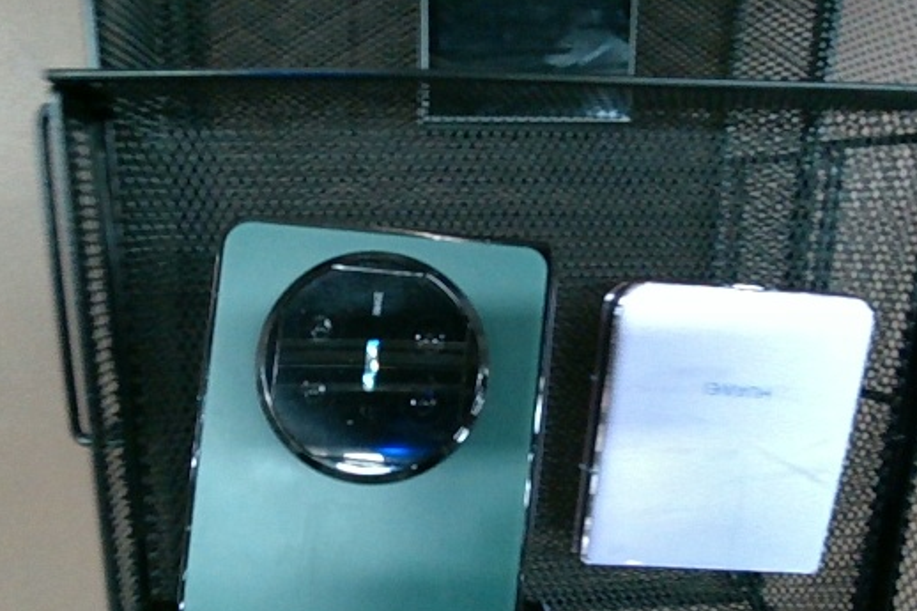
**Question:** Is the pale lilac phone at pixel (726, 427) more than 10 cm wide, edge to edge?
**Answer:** No.

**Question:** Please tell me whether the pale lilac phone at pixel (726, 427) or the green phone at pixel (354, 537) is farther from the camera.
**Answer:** The pale lilac phone.

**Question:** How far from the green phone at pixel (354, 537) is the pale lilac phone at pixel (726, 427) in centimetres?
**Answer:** About 11.8 cm.

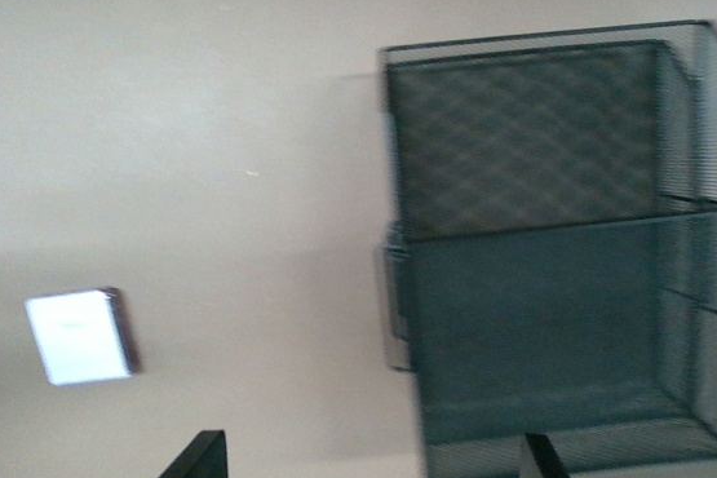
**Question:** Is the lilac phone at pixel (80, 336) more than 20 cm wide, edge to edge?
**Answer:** No.

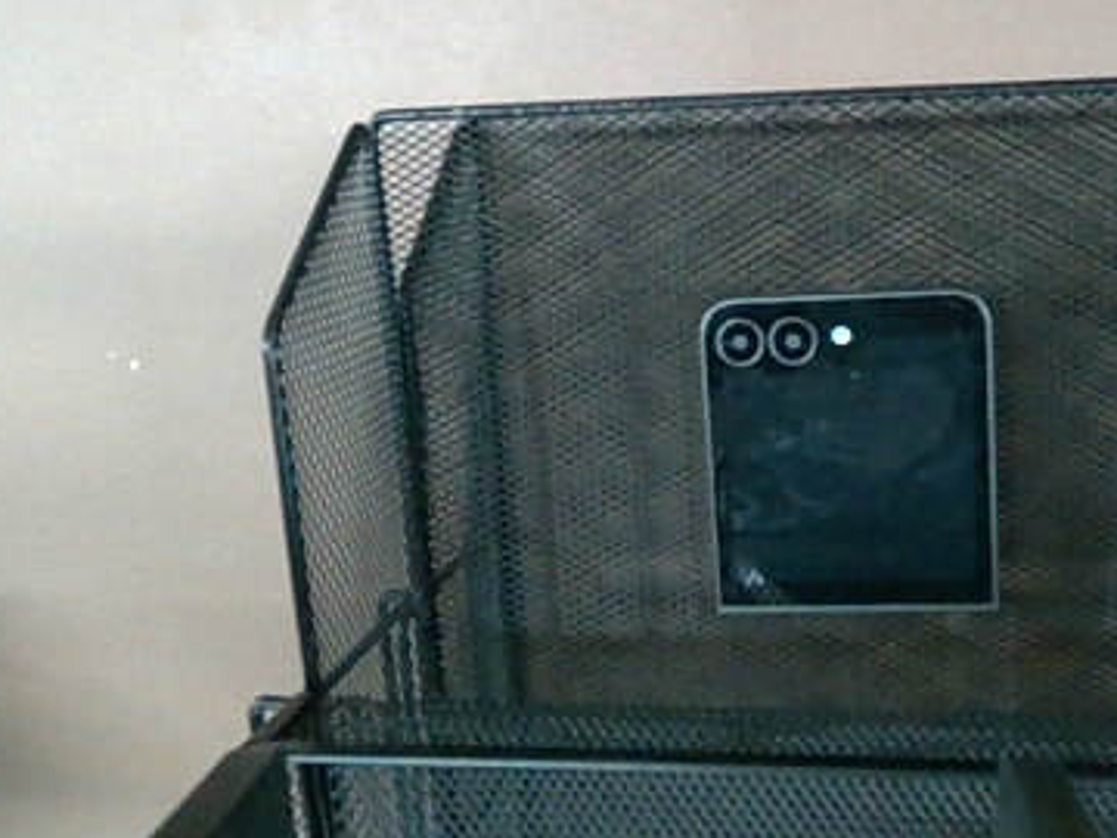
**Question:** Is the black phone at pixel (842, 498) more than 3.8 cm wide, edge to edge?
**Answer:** Yes.

